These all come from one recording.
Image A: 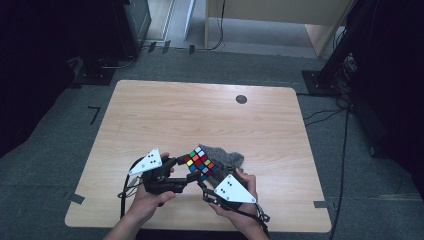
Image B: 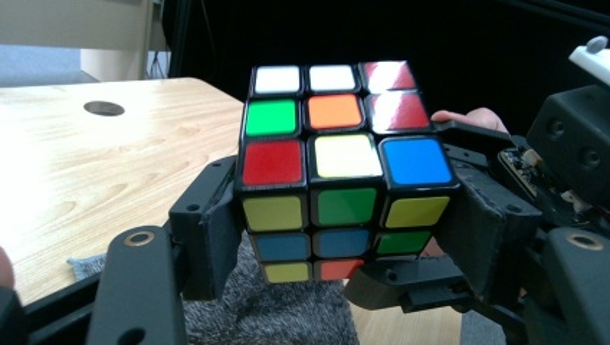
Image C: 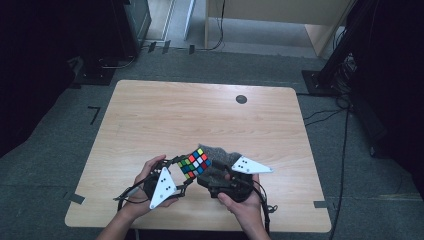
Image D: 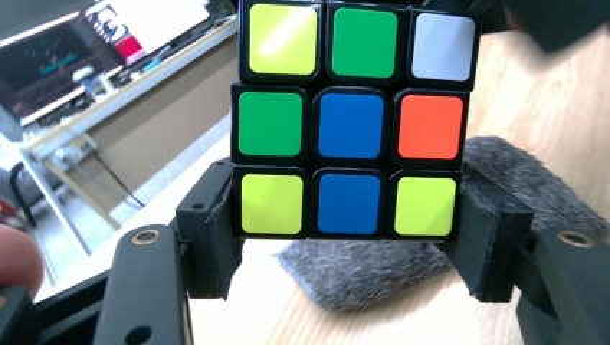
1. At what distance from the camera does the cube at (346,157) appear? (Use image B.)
Approximately 8.4 cm.
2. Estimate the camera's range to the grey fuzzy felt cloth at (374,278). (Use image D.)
Approximately 19.1 cm.
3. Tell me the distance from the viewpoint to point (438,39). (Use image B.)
Approximately 103.0 cm.
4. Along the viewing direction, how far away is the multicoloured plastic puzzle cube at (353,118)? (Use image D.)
Approximately 8.3 cm.
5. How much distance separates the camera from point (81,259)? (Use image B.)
Approximately 23.0 cm.
